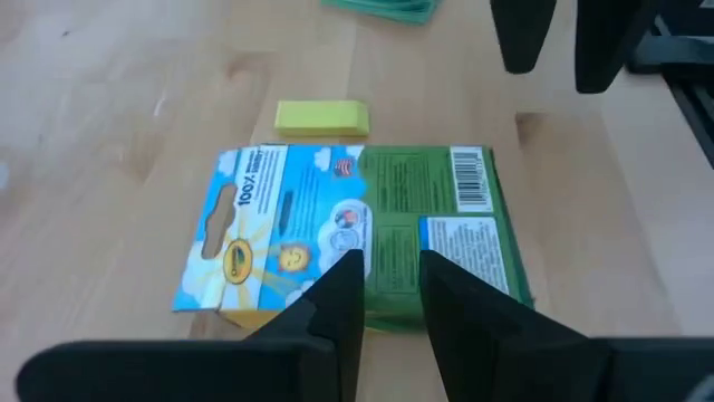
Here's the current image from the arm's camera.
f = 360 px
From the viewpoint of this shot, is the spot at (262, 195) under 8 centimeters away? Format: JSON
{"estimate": false}
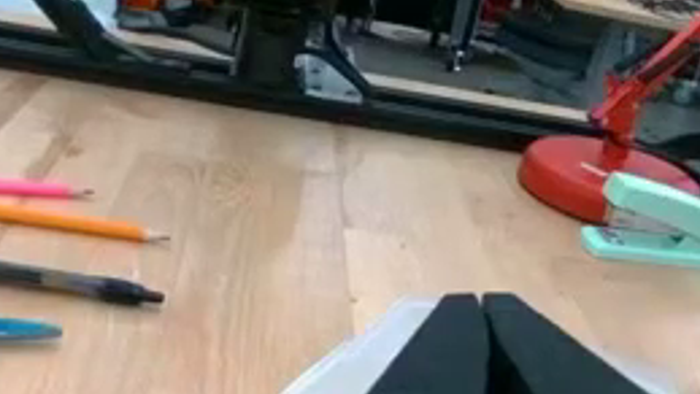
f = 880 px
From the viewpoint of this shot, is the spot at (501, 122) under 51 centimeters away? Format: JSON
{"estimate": false}
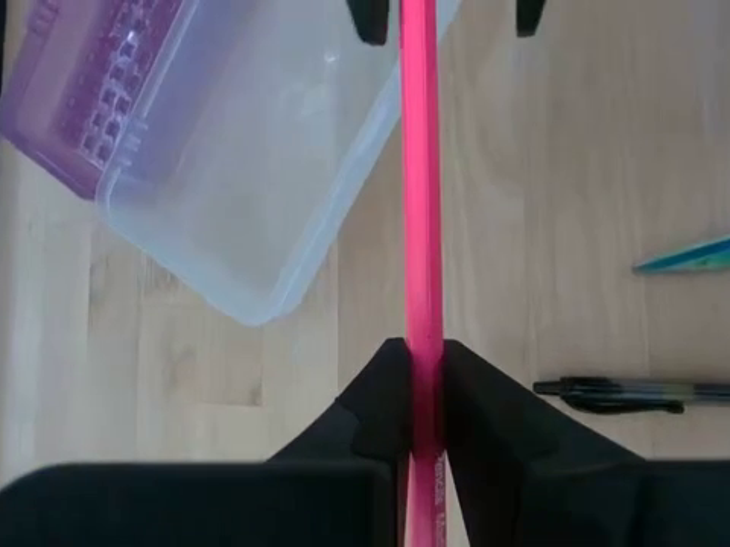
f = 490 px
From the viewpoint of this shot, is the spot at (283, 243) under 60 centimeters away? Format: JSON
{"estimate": true}
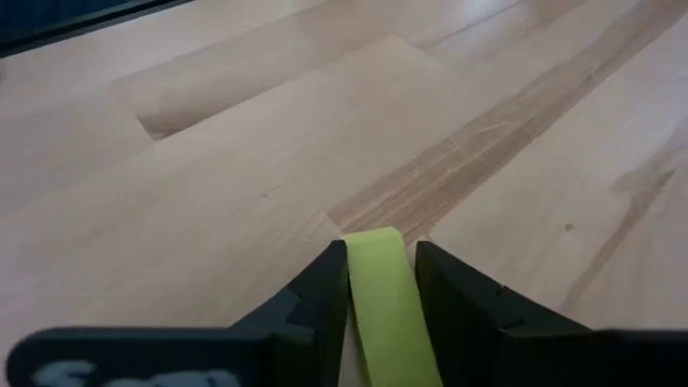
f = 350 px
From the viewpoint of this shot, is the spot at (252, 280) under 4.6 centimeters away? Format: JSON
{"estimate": false}
